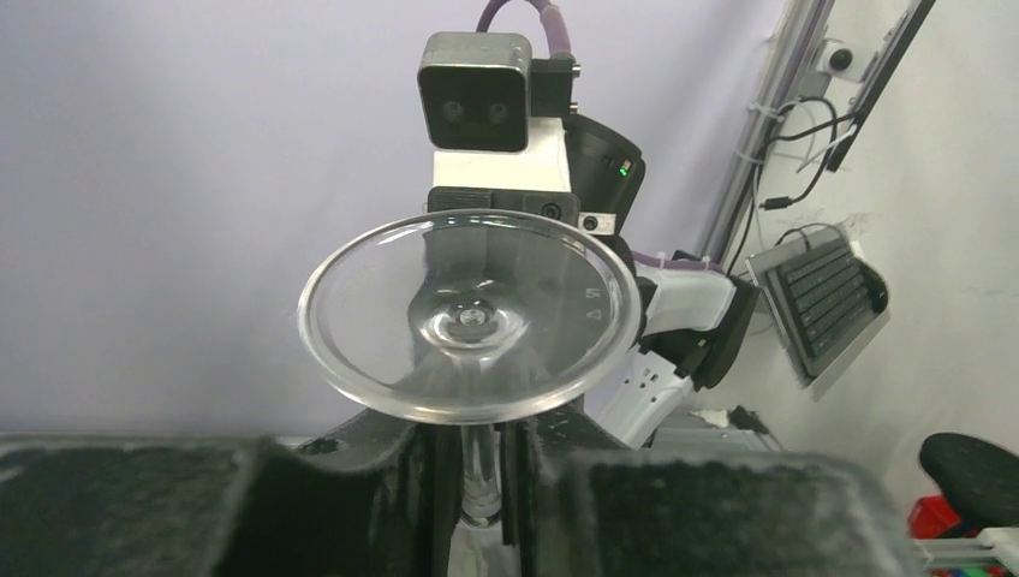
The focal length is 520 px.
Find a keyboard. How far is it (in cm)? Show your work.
Pixel: (818, 283)
Endpoints: (804, 253), (845, 346)
Apparent size = sqrt((845 - 804)^2 + (346 - 253)^2) = 102 px
Real size ≈ 14.2 cm
Depth = focal length * real size / apparent size = 520 * 14.2 / 102 = 72.4 cm
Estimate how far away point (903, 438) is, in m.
1.29
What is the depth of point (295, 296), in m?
0.67
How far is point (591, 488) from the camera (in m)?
0.03
